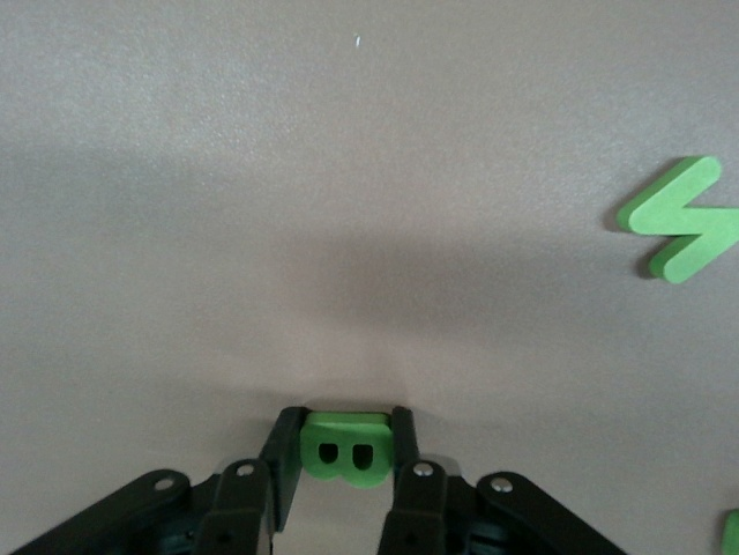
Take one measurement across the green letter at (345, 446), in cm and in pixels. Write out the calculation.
Real size ≈ 2.2 cm
Opposite edges: (345, 479), (347, 412)
Apparent size = √((347 - 345)² + (479 - 412)²) = 67 px
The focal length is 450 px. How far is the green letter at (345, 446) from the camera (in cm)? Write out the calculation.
Depth = focal length · real size / apparent size = 450 · 2.2 / 67 = 14.8 cm
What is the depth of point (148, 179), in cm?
14.1
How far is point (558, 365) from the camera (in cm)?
15.6
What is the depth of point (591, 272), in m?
0.149
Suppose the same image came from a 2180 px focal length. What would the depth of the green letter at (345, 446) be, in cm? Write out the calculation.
Depth = focal length · real size / apparent size = 2180 · 2.2 / 67 = 71.6 cm
